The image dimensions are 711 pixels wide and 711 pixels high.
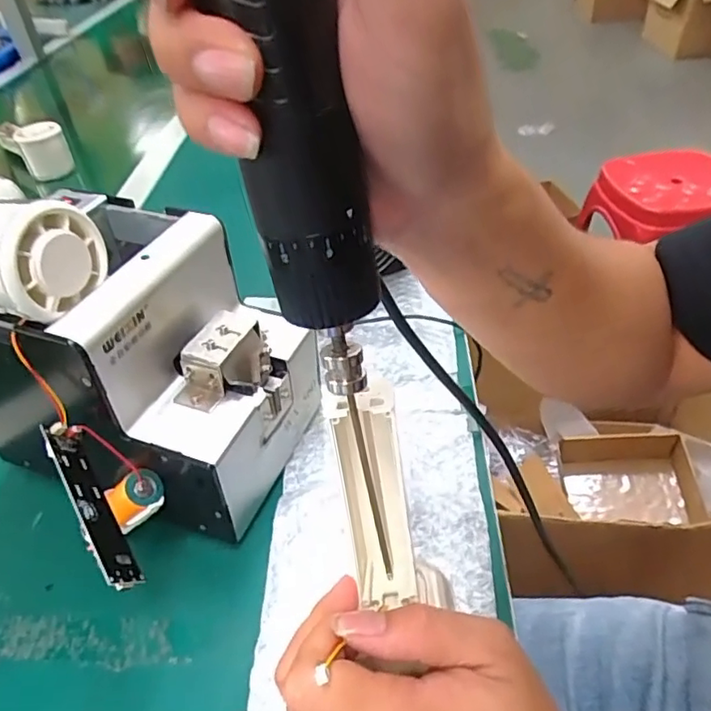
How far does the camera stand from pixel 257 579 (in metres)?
0.332

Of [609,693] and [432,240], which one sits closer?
[432,240]

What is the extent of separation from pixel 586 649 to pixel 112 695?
0.330 m

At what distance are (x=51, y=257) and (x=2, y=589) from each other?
0.200m

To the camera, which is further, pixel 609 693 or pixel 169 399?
pixel 609 693

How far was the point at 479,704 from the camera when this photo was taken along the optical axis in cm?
20.5

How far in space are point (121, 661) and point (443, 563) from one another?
7.00 inches

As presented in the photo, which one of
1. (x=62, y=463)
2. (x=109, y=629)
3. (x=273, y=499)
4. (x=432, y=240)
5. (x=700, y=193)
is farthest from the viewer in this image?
(x=700, y=193)

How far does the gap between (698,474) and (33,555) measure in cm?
92.2

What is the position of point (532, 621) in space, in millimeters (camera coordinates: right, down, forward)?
(140, 210, 462)

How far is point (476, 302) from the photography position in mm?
235

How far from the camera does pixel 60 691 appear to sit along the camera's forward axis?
29.3 centimetres

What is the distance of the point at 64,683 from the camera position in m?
0.296

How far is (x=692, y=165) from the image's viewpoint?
1.153 metres

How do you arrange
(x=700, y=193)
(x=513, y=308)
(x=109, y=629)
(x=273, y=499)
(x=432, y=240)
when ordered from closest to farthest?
(x=432, y=240) → (x=513, y=308) → (x=109, y=629) → (x=273, y=499) → (x=700, y=193)

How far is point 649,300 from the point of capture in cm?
30.6

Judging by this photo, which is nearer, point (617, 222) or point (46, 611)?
point (46, 611)

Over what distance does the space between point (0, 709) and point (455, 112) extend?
338 millimetres

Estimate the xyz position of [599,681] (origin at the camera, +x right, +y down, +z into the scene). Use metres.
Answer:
(0.174, 0.232, 0.416)

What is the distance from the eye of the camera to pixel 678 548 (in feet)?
2.125

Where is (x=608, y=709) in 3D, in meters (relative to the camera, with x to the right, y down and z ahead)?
(0.174, 0.243, 0.402)

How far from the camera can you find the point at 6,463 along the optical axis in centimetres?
39.1

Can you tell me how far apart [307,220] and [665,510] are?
0.965m
